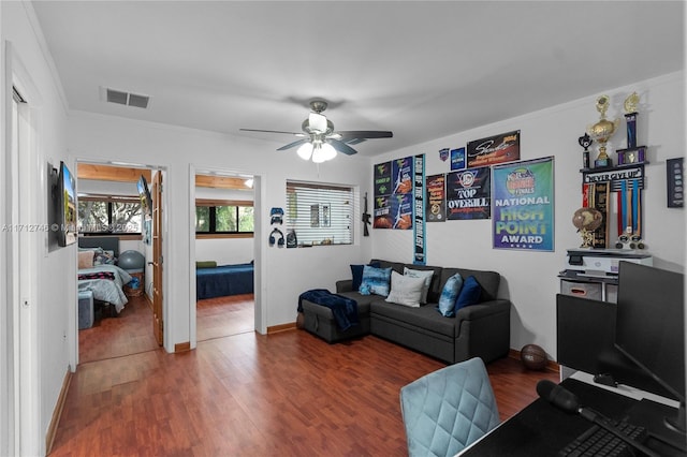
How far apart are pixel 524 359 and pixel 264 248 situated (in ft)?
10.4

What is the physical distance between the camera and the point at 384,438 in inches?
87.9

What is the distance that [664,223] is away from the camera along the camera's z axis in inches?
105

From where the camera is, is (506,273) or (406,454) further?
(506,273)

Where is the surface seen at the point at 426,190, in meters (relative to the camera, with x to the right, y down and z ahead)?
(1.12, -0.51, 4.59)

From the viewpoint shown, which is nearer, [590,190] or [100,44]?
[100,44]

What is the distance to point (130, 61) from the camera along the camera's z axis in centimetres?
238

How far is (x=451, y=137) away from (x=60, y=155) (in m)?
4.01

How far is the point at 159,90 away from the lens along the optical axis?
9.44ft

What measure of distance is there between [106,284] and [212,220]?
3114mm

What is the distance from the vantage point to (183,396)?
2.81m

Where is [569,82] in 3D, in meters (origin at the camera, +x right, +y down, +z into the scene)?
(1.82, -1.18, 2.75)

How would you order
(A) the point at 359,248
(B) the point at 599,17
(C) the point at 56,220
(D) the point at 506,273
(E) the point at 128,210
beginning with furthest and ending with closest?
(E) the point at 128,210 → (A) the point at 359,248 → (D) the point at 506,273 → (C) the point at 56,220 → (B) the point at 599,17

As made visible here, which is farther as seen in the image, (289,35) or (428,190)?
(428,190)

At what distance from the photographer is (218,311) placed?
5684 millimetres

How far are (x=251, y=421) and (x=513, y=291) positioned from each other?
285cm

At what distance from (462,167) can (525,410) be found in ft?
10.9

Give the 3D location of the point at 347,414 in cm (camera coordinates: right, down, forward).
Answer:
(3, 137, 252)

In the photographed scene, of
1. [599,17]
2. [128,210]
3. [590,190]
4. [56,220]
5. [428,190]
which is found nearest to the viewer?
[599,17]

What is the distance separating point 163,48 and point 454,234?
349cm

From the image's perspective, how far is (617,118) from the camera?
2.89 m

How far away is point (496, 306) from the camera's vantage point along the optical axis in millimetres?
3484

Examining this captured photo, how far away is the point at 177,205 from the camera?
3854 mm
